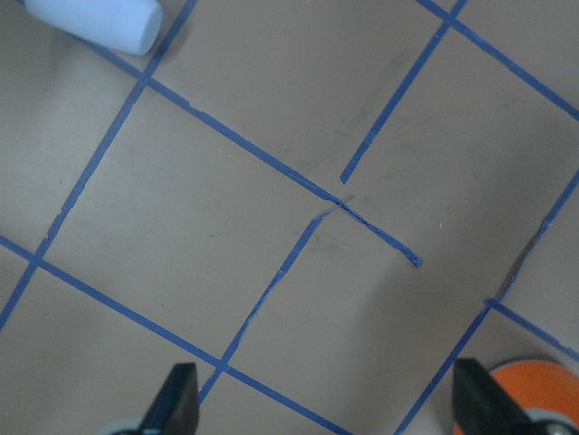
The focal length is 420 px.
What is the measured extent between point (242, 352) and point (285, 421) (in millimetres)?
107

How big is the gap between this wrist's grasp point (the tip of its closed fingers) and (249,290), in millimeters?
342

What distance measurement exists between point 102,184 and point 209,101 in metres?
0.151

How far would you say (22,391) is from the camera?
1.631 ft

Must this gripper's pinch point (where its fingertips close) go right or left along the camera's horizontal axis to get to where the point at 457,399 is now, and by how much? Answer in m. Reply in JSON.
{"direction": "right", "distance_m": 0.044}

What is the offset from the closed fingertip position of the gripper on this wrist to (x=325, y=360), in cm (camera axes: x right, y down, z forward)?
(3.0, 11.5, 35.4)

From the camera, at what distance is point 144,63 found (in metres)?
0.455

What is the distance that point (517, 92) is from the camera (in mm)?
481

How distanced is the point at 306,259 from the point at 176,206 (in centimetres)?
16.1

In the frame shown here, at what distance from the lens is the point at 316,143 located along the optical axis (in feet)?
1.563

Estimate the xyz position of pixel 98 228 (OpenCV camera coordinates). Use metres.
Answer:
(-0.218, 0.011, 0.476)

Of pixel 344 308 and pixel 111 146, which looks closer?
pixel 111 146

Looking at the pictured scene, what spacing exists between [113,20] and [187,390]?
0.376m

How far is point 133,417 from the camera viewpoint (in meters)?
0.510

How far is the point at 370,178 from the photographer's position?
48.5cm

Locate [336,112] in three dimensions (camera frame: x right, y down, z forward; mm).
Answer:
(51, -119, 473)

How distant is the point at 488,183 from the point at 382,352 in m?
0.240

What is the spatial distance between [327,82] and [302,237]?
17.7 cm

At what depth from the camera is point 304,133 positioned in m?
0.474

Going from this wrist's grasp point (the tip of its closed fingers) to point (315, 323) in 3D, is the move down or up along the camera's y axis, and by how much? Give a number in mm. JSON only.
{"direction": "down", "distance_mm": 67}

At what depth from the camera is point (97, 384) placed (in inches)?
19.75

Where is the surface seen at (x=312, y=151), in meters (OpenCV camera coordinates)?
(0.025, -0.076, 0.477)

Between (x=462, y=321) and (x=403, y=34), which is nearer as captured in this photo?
(x=403, y=34)

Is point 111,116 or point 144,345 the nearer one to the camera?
point 111,116

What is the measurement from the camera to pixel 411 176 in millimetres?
488
